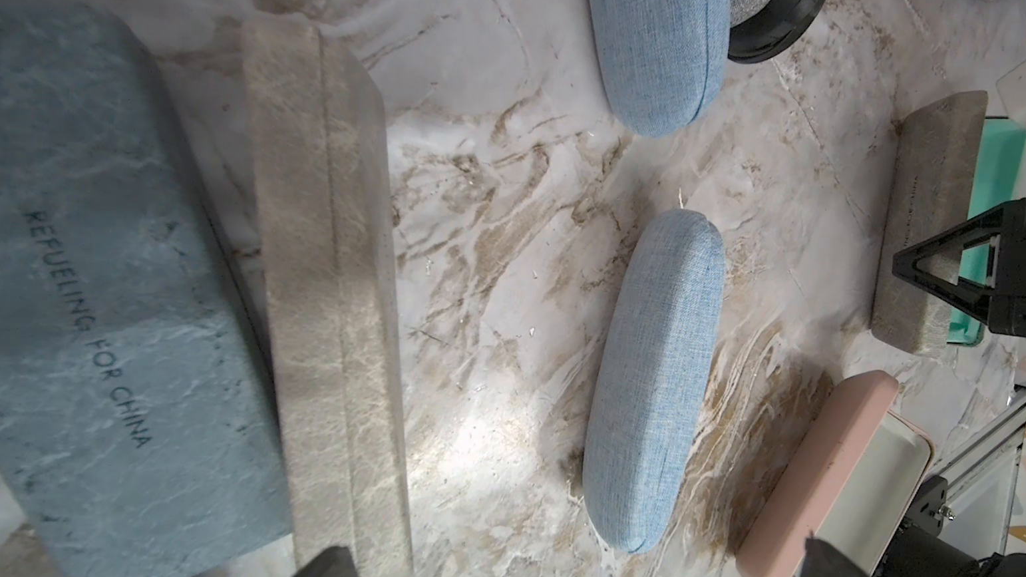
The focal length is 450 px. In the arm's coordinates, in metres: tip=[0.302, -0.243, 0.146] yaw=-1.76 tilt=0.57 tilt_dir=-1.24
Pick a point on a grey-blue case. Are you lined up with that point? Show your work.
Grey-blue case: at (85, 277)
Going straight down, the gripper lands at: (438, 376)
Gap right in the image ~ -0.100 m
Gap up in the image ~ 0.053 m
Image right, in the arm's axes = (cos(yaw), sin(yaw)) = (cos(-1.76), sin(-1.76)) = (-0.188, -0.982)
Image up, in the arm's axes = (-sin(yaw), cos(yaw)) = (0.982, -0.188)
Move = gap right * image right + gap up * image up = -0.100 * (-0.188, -0.982) + 0.053 * (0.982, -0.188) = (0.071, 0.088) m
Goal = tip + move = (0.302, -0.243) + (0.071, 0.088) = (0.373, -0.155) m
Distance to move = sqrt(0.071**2 + 0.088**2) = 0.113 m
Lined up (within 0.02 m)? 0.113 >= 0.02, so no
